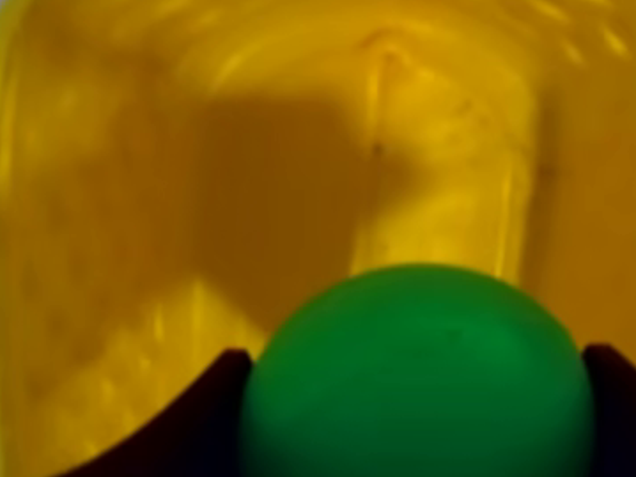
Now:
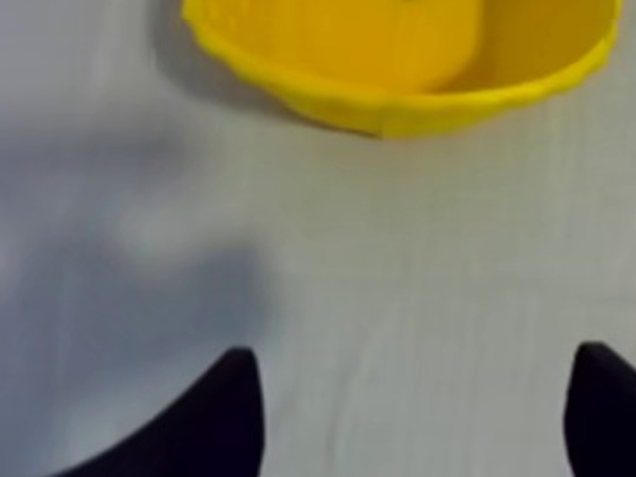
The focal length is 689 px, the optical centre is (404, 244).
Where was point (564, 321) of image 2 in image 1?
out of view
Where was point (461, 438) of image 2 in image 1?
out of view
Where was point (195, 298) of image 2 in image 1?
out of view
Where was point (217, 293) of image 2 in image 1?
out of view
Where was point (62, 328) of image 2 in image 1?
out of view
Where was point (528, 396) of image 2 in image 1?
out of view
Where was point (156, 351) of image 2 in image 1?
out of view
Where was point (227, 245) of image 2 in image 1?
out of view
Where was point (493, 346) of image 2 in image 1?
out of view
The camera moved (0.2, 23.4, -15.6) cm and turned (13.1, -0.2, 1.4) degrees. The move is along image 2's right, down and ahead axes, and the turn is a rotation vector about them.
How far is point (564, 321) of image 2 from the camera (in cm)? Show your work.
Same point in image 1: out of view, so can't triangulate
Estimated depth ≈ 39.0 cm
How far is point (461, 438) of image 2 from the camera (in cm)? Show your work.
Same point in image 1: out of view, so can't triangulate
Estimated depth ≈ 38.0 cm
